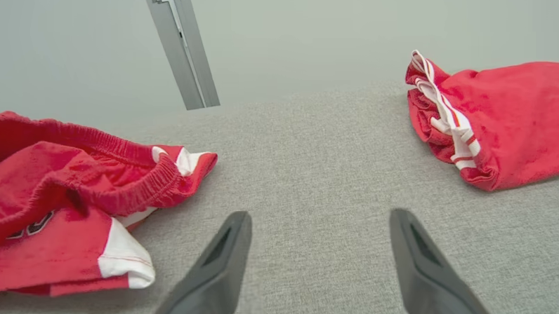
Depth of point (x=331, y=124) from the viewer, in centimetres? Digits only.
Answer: 36.4
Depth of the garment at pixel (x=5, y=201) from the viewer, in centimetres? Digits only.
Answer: 23.6
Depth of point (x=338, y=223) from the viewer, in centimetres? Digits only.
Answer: 23.6
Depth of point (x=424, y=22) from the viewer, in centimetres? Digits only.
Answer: 71.4
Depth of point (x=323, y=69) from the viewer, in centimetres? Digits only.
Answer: 76.4
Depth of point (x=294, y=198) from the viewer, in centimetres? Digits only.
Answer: 26.7
